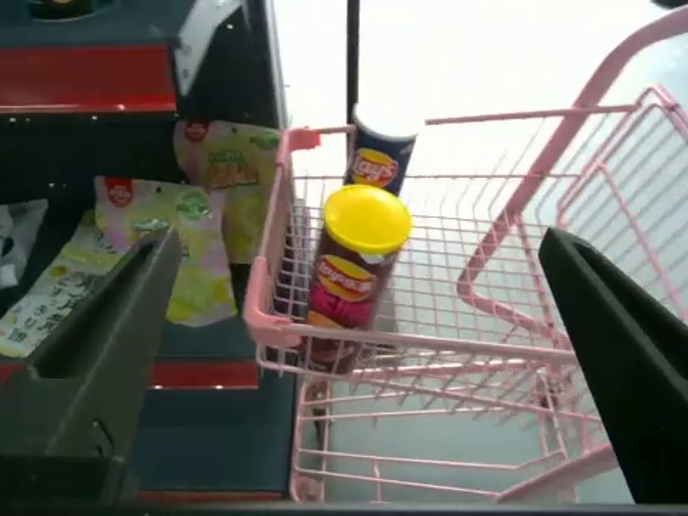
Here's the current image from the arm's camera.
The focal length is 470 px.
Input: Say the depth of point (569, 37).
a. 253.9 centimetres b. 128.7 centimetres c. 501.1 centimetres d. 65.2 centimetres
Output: a. 253.9 centimetres
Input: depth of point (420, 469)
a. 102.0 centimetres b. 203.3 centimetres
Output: a. 102.0 centimetres
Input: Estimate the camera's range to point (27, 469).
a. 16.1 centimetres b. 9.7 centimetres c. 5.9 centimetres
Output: c. 5.9 centimetres
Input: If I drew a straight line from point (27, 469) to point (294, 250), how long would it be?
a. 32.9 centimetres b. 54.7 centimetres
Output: b. 54.7 centimetres
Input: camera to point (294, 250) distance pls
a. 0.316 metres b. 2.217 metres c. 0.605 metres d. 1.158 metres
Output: c. 0.605 metres
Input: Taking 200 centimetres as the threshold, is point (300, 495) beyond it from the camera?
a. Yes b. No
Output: b. No
